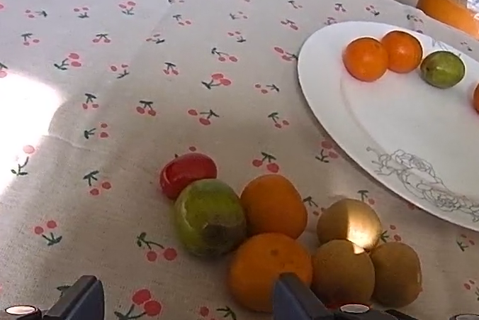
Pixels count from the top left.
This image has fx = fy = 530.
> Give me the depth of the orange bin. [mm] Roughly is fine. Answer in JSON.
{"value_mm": 813}
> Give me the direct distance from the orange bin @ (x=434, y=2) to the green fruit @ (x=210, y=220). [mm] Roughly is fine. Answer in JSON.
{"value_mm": 783}
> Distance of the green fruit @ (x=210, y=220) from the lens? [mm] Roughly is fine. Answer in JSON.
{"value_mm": 210}
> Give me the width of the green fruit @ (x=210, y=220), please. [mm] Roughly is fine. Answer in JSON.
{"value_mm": 28}
